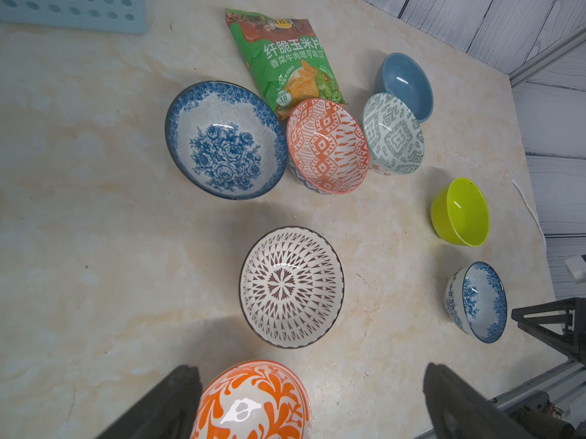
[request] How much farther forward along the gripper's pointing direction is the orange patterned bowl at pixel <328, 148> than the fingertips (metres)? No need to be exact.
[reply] Still 0.29 metres.
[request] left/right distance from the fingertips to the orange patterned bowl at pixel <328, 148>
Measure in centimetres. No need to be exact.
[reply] My estimate is 4 centimetres to the right.
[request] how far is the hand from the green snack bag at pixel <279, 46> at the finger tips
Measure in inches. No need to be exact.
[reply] Close to 14 inches.
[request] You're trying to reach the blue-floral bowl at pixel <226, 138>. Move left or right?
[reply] Left, judging by the image.
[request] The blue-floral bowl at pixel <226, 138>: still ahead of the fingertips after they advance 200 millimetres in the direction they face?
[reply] yes
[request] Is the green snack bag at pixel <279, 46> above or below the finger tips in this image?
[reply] In the image, the green snack bag at pixel <279, 46> is above the finger tips.
